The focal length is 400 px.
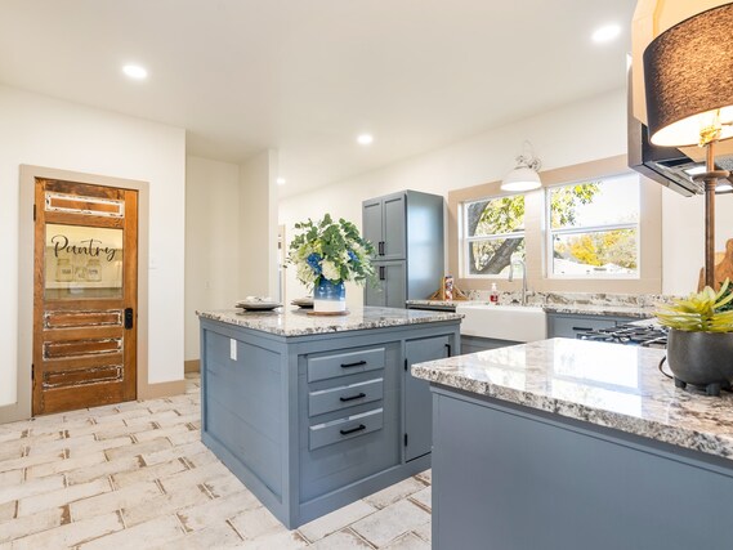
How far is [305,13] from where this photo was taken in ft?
8.34

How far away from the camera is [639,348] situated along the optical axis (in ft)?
4.43

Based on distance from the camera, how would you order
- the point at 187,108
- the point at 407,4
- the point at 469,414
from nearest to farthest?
the point at 469,414 < the point at 407,4 < the point at 187,108

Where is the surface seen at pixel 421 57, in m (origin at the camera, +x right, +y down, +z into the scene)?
(0.41, -1.64, 3.05)

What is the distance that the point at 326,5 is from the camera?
2.48 m

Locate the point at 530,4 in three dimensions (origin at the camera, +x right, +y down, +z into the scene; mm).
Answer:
(999, -1660, 2509)

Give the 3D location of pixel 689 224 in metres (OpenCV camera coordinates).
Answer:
(2.48, -0.38, 3.19)

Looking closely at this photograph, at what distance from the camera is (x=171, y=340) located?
13.7ft

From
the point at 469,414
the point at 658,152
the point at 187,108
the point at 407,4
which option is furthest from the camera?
the point at 187,108

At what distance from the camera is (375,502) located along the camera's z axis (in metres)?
2.14

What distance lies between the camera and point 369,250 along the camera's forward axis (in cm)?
257

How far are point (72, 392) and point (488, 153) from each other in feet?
16.0

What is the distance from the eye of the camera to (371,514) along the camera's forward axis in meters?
2.03

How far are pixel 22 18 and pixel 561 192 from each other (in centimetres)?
455

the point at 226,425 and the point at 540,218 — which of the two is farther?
the point at 540,218

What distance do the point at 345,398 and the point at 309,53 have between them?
2496 millimetres

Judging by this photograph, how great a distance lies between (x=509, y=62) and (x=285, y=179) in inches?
166

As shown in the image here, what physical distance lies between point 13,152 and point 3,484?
8.96 feet

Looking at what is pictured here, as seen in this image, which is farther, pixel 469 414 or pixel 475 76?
pixel 475 76

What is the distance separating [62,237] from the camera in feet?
11.9

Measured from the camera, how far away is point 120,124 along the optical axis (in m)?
3.92

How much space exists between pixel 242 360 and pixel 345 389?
0.66m
